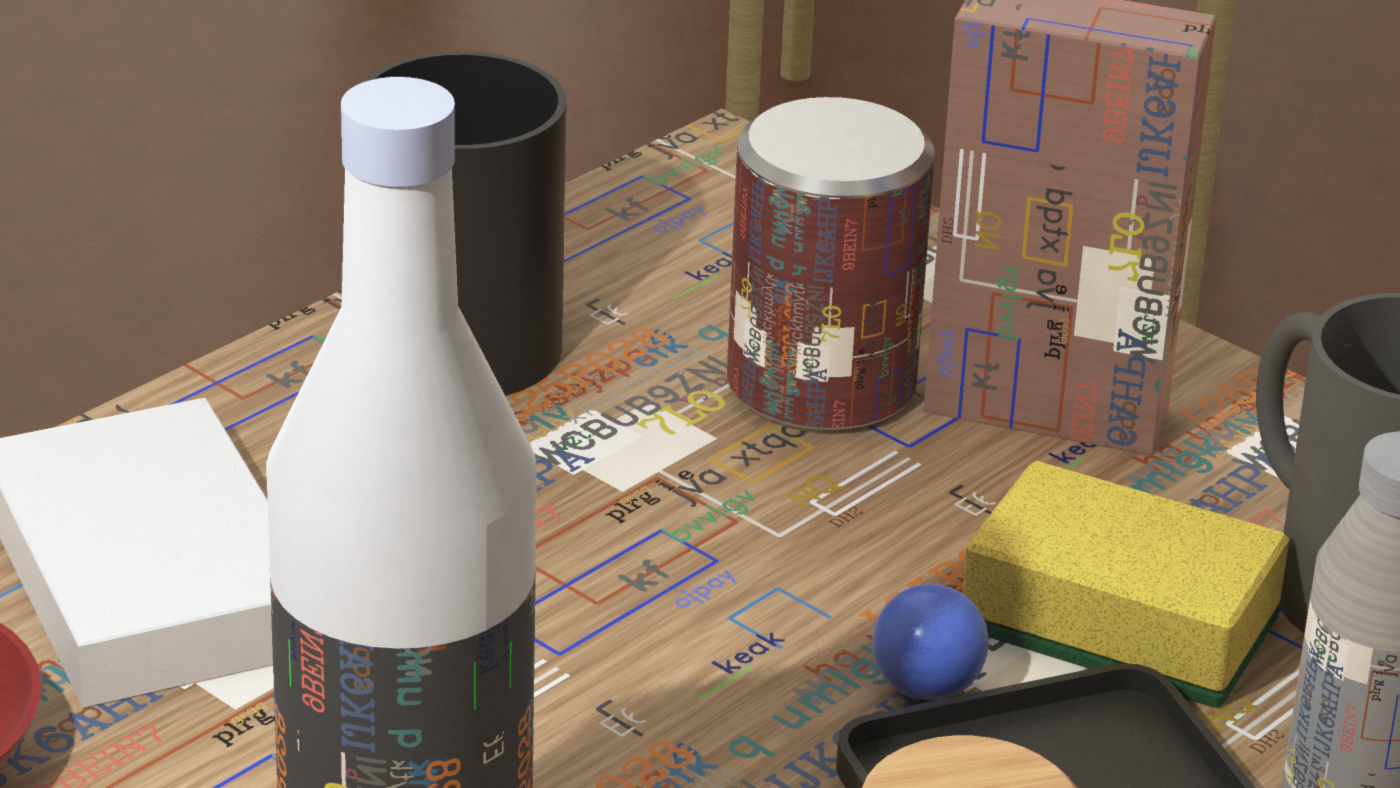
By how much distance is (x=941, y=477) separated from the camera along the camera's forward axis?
53.79 inches

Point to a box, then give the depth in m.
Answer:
(140, 549), 1.261 m

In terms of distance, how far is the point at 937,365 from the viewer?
139.1cm

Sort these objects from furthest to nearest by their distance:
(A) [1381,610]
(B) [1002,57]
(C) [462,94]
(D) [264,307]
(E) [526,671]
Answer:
(D) [264,307]
(C) [462,94]
(B) [1002,57]
(A) [1381,610]
(E) [526,671]

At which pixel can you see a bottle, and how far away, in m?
[401,498], 0.990 m

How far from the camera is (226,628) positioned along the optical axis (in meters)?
1.235

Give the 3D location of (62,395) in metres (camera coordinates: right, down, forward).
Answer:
(-0.511, 0.001, 2.909)

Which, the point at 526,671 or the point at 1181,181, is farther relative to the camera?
the point at 1181,181

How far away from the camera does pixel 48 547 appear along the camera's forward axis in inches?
49.62

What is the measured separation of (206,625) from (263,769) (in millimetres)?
58

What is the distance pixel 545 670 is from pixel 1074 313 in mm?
254

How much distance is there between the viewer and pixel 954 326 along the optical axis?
1.380 meters

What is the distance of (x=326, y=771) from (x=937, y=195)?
2.239 meters

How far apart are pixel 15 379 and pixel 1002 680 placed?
1.796 metres

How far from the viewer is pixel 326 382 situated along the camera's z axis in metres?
0.995

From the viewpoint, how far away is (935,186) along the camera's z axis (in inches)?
128.07

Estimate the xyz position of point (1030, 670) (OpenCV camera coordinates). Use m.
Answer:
(0.115, 0.096, 1.265)

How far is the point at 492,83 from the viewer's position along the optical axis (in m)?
1.410

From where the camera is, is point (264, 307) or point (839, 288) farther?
point (264, 307)
